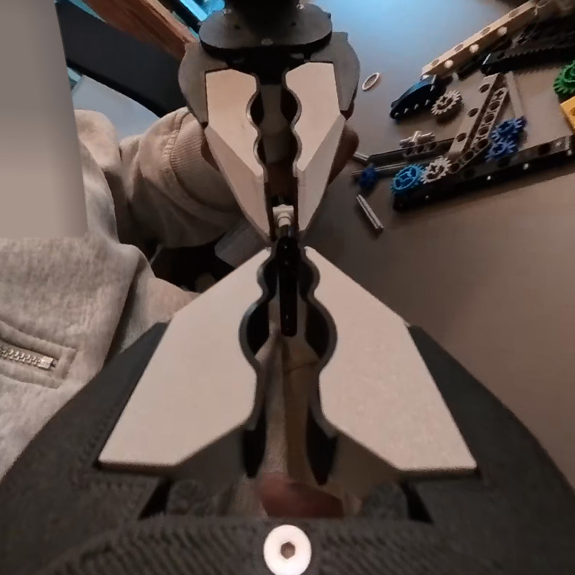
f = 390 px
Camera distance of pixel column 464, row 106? 22.4 centimeters or so.
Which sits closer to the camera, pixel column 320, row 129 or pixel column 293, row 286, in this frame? I'd say pixel column 293, row 286.
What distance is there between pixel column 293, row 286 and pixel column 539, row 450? About 9.3 centimeters.
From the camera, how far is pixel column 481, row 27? Maybe 24.7 centimeters.
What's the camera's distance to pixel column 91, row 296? About 25.3 centimeters.
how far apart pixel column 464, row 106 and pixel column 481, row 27 Looks like 7.0 centimeters.
